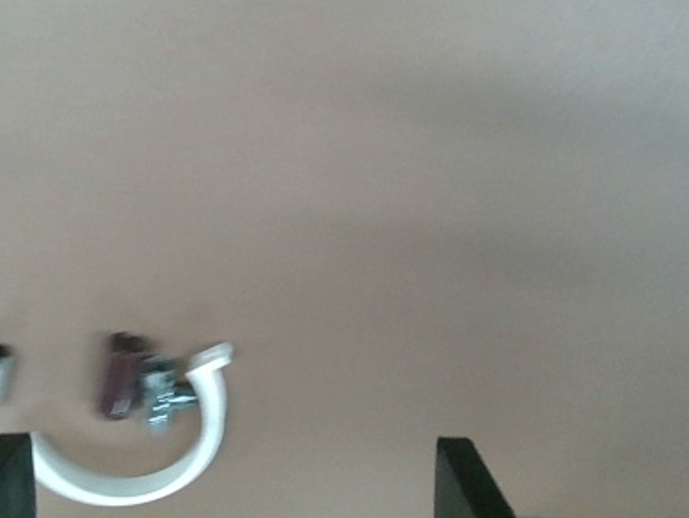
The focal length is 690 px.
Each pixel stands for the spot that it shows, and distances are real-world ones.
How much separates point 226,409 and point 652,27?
42.0 cm

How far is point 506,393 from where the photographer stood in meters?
0.57

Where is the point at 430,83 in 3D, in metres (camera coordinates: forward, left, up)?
(0.474, -0.059, 0.122)

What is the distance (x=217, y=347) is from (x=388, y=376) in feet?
0.45

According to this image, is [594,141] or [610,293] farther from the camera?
[610,293]

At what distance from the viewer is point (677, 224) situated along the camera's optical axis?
53.7cm

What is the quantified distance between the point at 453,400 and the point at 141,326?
10.07 inches

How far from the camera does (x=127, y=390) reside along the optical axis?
506 millimetres

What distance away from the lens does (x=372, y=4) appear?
449 millimetres

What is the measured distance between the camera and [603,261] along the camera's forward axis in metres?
0.54

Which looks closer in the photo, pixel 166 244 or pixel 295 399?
pixel 166 244

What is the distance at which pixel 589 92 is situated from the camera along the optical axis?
1.610 feet

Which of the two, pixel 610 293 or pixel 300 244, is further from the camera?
pixel 610 293

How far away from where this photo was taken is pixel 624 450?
0.61 meters

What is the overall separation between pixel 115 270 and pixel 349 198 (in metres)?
0.18

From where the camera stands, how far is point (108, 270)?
493 mm

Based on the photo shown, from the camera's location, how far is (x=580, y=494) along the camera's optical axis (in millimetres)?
621

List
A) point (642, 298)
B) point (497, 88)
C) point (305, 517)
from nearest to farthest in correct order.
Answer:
point (497, 88), point (642, 298), point (305, 517)

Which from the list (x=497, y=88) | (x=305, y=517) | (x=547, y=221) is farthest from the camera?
(x=305, y=517)

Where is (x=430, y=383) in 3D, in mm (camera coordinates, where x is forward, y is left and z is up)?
(561, -67, -98)

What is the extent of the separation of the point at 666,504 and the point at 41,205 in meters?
0.58

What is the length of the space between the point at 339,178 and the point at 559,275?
18.8cm

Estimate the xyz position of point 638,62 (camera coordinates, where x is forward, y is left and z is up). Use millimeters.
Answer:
(487, -204, 137)
